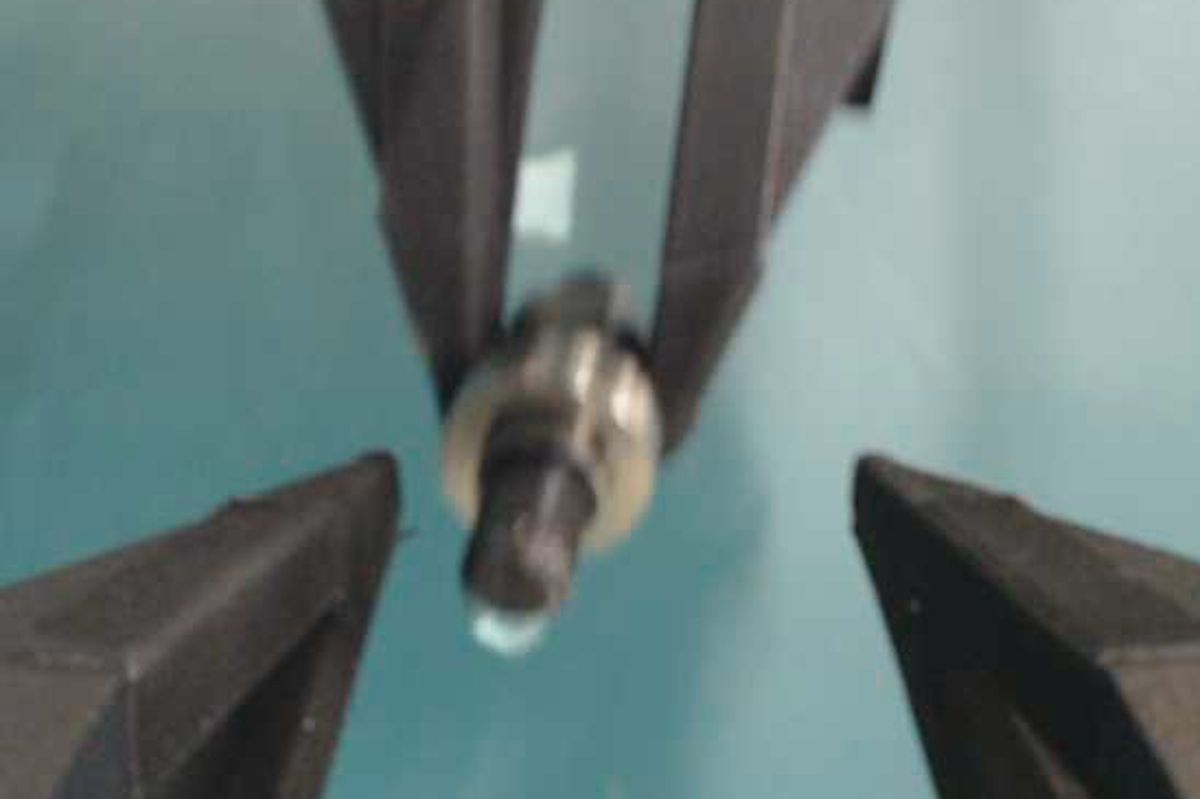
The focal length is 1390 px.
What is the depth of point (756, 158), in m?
0.101
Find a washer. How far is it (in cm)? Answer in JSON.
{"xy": [620, 427], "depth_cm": 10.1}
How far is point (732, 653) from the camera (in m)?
0.196
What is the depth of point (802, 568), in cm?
20.2
